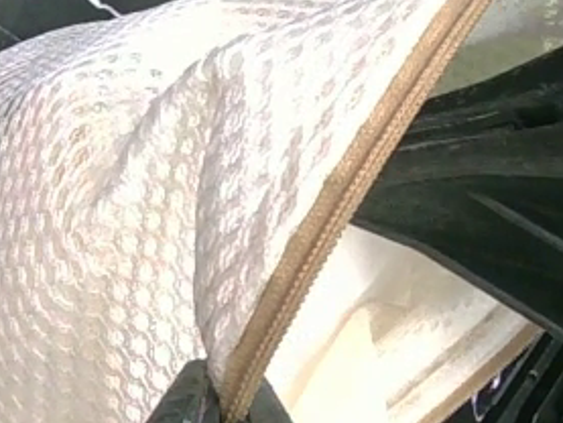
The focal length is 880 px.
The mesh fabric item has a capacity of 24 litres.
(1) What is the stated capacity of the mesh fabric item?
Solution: The stated capacity of the mesh fabric item is 24 litres.
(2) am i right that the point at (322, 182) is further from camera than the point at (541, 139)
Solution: No
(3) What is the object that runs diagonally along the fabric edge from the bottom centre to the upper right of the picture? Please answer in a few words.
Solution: A zipper edge
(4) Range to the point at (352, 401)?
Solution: 196 millimetres, roughly.
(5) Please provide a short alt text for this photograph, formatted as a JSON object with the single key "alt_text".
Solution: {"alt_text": "Close-up of an open mesh fabric bag"}
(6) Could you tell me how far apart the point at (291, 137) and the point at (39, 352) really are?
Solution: Estimated: 69 millimetres.
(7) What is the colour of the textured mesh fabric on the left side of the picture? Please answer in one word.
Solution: White
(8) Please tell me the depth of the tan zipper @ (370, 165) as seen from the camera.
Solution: Looks like 125 millimetres.
